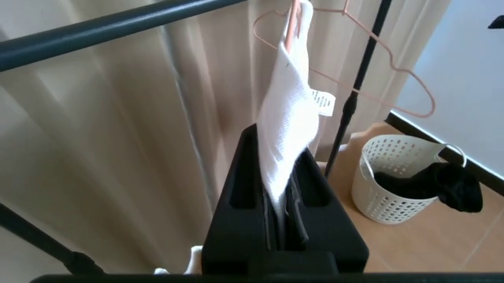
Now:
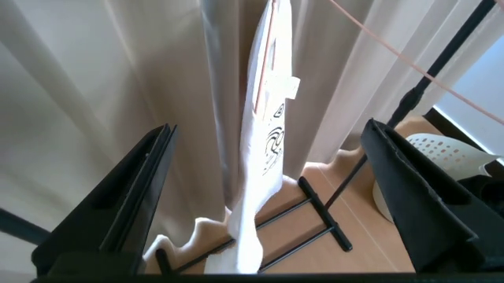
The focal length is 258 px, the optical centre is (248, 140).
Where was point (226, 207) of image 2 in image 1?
hidden
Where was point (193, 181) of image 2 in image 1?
[183, 210]
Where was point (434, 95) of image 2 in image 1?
[387, 101]
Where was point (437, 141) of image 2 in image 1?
[395, 140]
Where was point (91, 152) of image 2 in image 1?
[89, 193]
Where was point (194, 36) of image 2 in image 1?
[166, 84]
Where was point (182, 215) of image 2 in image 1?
[177, 246]
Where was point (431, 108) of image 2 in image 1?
[390, 114]
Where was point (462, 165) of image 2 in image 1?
[421, 157]
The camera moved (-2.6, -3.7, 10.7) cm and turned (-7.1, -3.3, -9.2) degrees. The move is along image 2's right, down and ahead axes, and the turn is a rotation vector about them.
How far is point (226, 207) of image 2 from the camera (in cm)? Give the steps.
Match in image 1: hidden, so can't triangulate
Depth ≈ 111.8 cm
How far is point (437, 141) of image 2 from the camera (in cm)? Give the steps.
Match in image 1: (395, 140)
Lens distortion: small
Without the rotation = (395, 140) rotated by (7.1, 3.3, 9.2) degrees = (416, 133)
Parallax in x = 416 - 437 = -21 px
Pixels from centre = 416 - 248 = 168 px
Depth = (focal length · move right - pixels from centre · move ahead) / parallax = (258 · (-2.6) - 168 · 10.7) / (-21) = (-670.8 - 1797.6) / (-21) = -2468.4 / (-21) = 117.5 cm
